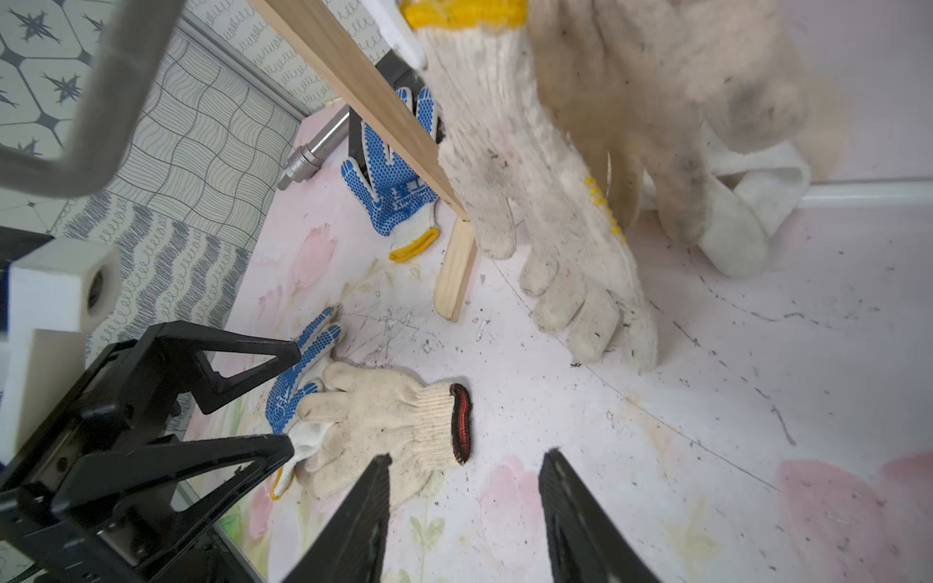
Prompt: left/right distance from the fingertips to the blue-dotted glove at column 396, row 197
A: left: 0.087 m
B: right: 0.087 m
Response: A

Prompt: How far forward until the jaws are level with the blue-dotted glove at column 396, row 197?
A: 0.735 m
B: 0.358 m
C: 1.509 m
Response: B

